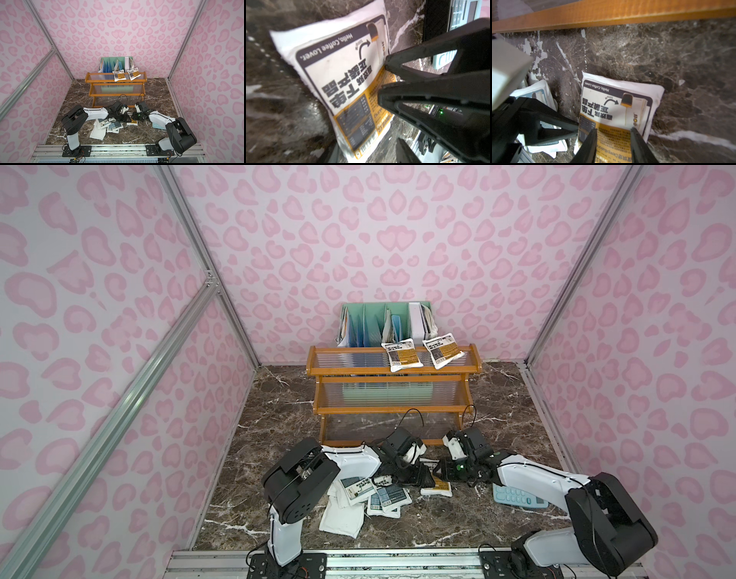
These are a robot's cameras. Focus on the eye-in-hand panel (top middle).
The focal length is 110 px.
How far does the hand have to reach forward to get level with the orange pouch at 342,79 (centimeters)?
Around 1.3 cm to go.
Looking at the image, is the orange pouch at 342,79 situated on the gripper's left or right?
Left, as far as I can tell.
